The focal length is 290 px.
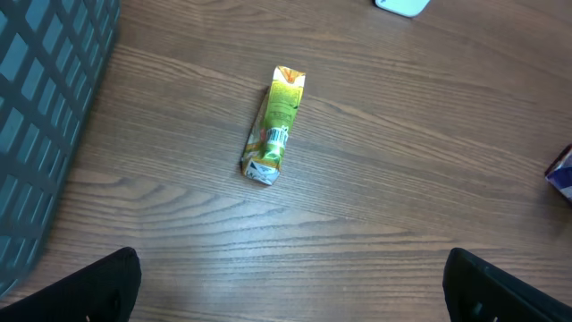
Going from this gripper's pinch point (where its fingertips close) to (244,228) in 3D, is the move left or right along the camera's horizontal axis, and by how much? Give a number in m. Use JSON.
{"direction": "left", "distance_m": 0.047}

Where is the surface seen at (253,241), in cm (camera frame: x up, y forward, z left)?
(-9.0, 32.9, 3.8)

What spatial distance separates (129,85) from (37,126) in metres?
0.147

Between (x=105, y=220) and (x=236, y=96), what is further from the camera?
(x=236, y=96)

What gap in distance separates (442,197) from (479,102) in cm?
20.4

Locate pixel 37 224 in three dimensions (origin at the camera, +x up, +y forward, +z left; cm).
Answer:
(-5.4, 24.7, 21.5)

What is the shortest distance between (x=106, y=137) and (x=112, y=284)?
11.26 inches

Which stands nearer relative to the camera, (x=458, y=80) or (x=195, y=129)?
(x=195, y=129)

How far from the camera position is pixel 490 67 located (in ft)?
1.751

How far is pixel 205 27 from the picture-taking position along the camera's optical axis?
39.2 cm

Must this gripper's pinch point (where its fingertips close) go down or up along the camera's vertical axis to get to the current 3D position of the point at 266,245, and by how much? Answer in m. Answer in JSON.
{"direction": "down", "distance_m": 0.062}

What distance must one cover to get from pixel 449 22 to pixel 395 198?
0.376m

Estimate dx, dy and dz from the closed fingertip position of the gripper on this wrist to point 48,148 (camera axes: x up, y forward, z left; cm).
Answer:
(4.5, 13.8, 19.3)

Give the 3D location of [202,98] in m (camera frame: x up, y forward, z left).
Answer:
(0.078, 0.361, 0.105)

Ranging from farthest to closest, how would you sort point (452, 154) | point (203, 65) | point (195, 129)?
point (452, 154) > point (203, 65) > point (195, 129)

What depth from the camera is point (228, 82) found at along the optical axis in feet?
1.239

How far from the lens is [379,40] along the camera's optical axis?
476 millimetres

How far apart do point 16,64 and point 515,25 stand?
79.4 cm

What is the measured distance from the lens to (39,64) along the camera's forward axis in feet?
0.639

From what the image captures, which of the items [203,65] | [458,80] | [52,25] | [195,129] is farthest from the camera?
[458,80]

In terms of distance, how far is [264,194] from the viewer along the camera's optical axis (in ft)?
1.141

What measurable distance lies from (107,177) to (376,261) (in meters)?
0.327

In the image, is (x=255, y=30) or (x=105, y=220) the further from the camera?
(x=255, y=30)

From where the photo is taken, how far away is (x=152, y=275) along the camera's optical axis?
0.292 m

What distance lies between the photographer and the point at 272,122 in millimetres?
316

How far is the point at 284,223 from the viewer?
1.130 feet

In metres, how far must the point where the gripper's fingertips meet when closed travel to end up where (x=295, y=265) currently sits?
0.254
